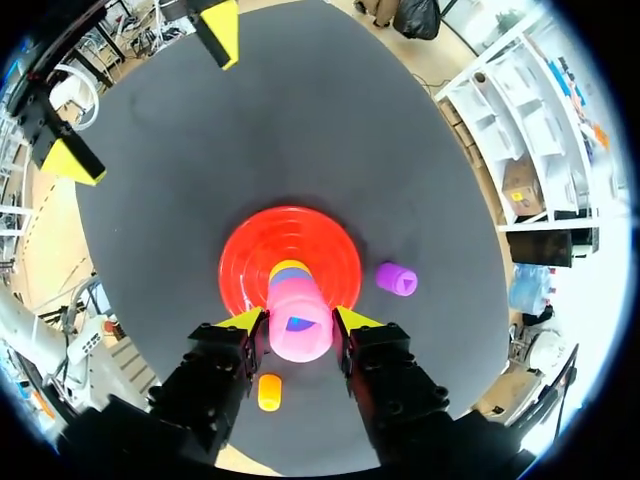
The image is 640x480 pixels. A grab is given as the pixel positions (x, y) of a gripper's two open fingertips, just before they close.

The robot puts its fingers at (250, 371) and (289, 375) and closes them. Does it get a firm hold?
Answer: No

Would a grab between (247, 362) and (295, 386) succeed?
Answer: No

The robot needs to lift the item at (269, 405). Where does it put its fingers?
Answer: [[250, 388], [287, 392]]

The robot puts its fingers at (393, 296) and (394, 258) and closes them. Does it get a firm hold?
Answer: Yes

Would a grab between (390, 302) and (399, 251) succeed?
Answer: Yes

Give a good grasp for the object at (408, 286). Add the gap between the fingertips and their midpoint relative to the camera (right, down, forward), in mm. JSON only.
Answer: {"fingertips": [[386, 297], [401, 257]], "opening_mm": 55, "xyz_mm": [110, 56, 249]}

